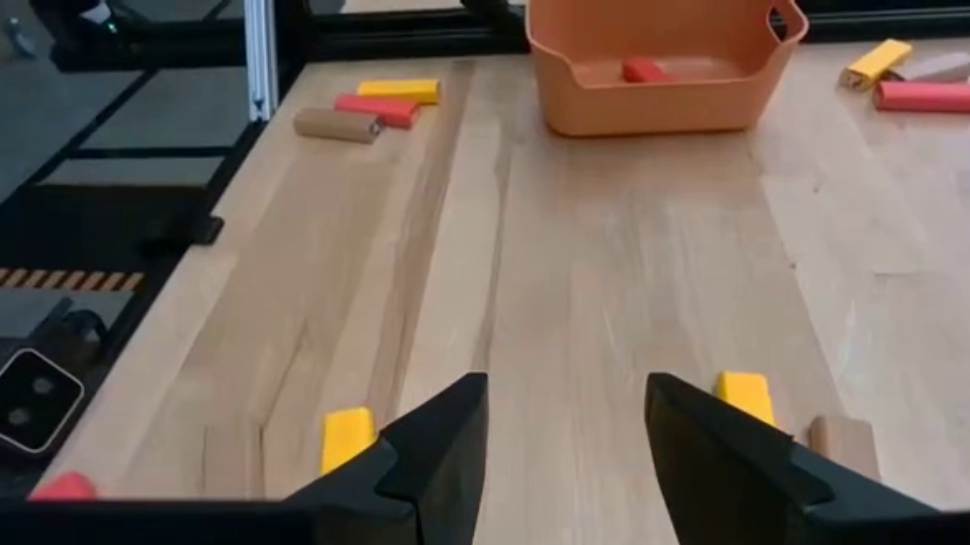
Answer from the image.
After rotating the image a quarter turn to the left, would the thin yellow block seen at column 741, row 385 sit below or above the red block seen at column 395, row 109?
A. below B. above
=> B. above
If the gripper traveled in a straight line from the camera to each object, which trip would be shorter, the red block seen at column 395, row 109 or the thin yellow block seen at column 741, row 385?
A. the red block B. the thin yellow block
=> B. the thin yellow block
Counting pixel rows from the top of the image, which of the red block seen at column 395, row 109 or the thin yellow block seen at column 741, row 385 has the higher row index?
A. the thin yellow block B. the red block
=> A. the thin yellow block
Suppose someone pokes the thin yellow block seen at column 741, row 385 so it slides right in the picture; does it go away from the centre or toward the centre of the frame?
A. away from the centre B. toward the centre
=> A. away from the centre
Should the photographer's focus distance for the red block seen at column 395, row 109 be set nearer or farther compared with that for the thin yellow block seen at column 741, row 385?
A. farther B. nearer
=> A. farther
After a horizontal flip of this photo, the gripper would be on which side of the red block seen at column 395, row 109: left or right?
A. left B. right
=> A. left
